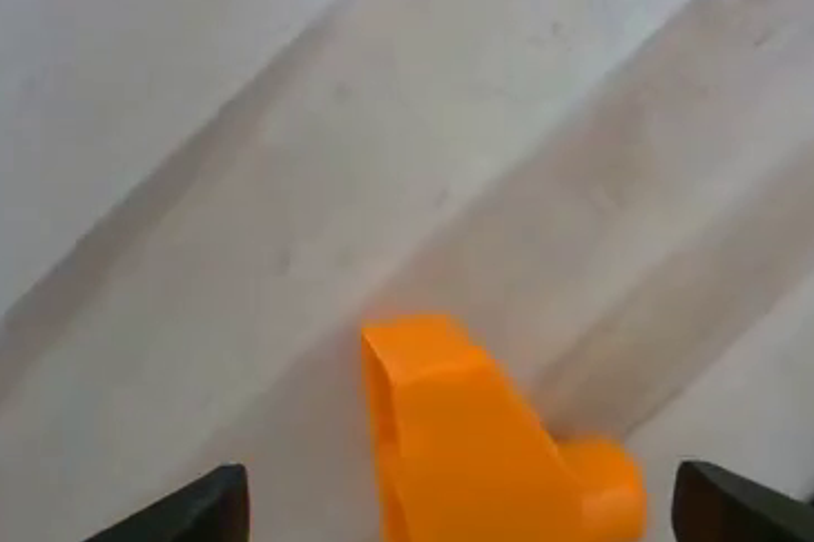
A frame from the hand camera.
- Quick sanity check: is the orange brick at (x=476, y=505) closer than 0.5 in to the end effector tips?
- No.
